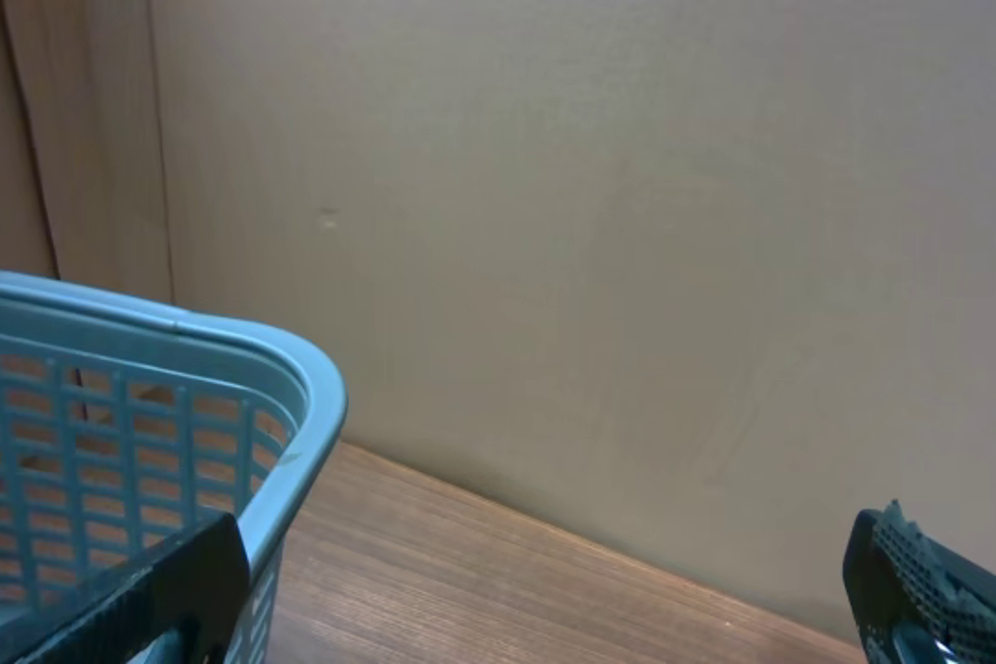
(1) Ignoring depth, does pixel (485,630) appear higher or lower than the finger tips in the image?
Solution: Lower.
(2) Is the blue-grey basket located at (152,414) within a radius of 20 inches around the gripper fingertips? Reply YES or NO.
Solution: YES.
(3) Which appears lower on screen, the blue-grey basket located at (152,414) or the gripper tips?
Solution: The gripper tips.
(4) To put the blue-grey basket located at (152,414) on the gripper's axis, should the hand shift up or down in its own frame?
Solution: Down.
